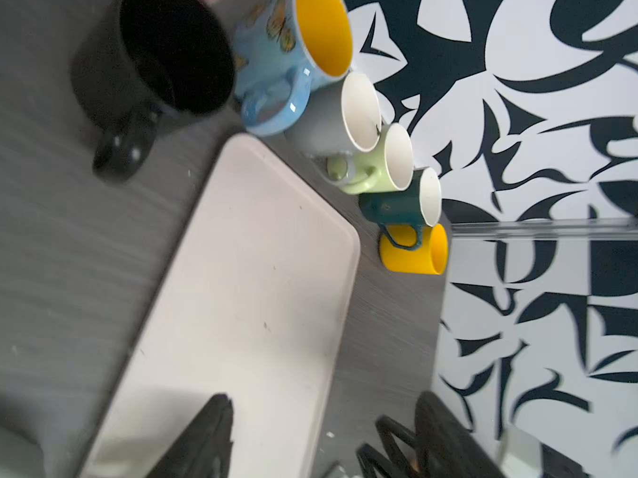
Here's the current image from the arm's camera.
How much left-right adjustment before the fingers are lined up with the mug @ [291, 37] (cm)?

left: 2.2 centimetres

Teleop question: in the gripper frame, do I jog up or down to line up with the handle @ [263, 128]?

up

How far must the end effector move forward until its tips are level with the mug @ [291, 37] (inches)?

9.4 inches

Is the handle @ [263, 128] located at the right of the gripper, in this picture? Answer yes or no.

no

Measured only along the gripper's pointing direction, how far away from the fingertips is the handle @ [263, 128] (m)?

0.246 metres

